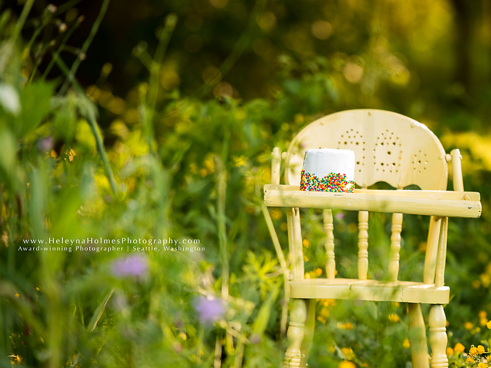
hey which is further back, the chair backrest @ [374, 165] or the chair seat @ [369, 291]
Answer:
chair backrest
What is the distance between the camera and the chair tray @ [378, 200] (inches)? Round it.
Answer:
48
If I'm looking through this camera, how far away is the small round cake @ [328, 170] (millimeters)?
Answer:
1303
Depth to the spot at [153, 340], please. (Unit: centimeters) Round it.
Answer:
92
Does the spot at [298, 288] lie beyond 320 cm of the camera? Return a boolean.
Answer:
False
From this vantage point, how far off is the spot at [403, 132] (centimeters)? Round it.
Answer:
146
